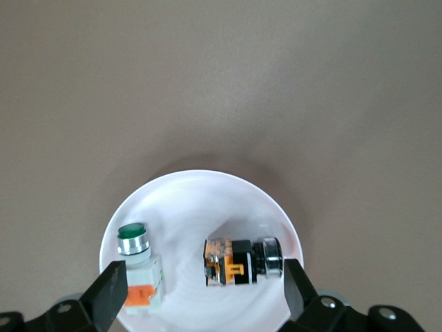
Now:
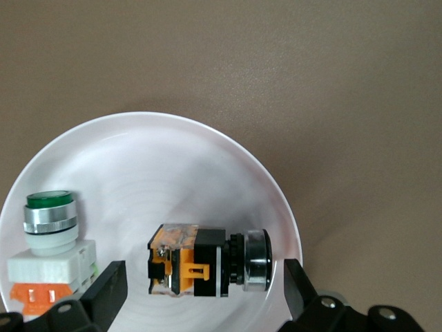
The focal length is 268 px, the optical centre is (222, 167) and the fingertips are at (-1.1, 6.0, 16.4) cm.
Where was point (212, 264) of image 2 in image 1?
[245, 264]
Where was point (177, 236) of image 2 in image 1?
[219, 247]
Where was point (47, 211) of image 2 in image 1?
[133, 240]
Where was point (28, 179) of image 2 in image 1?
[116, 219]
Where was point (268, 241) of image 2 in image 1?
[279, 245]
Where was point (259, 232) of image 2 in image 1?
[272, 240]
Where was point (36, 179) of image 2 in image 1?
[120, 218]
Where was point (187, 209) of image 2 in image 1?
[221, 227]
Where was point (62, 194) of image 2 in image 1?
[139, 227]
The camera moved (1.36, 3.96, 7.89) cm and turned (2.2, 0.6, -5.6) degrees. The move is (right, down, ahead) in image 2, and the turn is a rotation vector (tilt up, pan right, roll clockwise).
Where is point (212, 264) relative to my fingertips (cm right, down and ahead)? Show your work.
In image 1: (245, 264)
Lens distortion: small
With the camera's turn undone = (245, 264) rotated by (-2.2, -0.6, 5.6) degrees = (232, 277)
Shift in x = 232 − 212 = 20 px
Pixels from centre = 232 − 222 = 10 px
Depth = (focal length × move right − pixels from centre × move ahead) / shift = (268 × 1.36 − 10 × 7.89) / 20 = (364.48 − 78.9) / 20 = 285.58 / 20 = 14.3 cm
Right of the camera = (x − centre x) × depth / focal length = (212 − 222) × 14.3 / 268 = -0.5 cm
Down from the camera = (y − centre y) × depth / focal length = (264 − 167) × 14.3 / 268 = 5.2 cm
Offset = (right, down, depth) − fingertips = (-0.5, 5.2, 14.3) − (-1.1, 6.0, 16.4) = (0.6, -0.8, -2.1) cm
If I closed now, would that point be between the fingertips? maybe
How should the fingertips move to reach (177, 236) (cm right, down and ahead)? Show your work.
In image 1: (219, 247)
Lens distortion: small
With the camera's turn undone = (219, 247) rotated by (-2.2, -0.6, 5.6) degrees = (208, 258)
Shift in x = 208 − 177 = 31 px
Pixels from centre = 208 − 222 = -14 px
Depth = (focal length × move right − pixels from centre × move ahead) / shift = (268 × 1.36 − (-14) × 7.89) / 31 = (364.48 − (-110.46)) / 31 = 474.94 / 31 = 15.3 cm
Right of the camera = (x − centre x) × depth / focal length = (177 − 222) × 15.3 / 268 = -2.6 cm
Down from the camera = (y − centre y) × depth / focal length = (236 − 167) × 15.3 / 268 = 3.9 cm
Offset = (right, down, depth) − fingertips = (-2.6, 3.9, 15.3) − (-1.1, 6.0, 16.4) = (-1.5, -2.1, -1.1) cm
If I closed now, would that point be between the fingertips? no
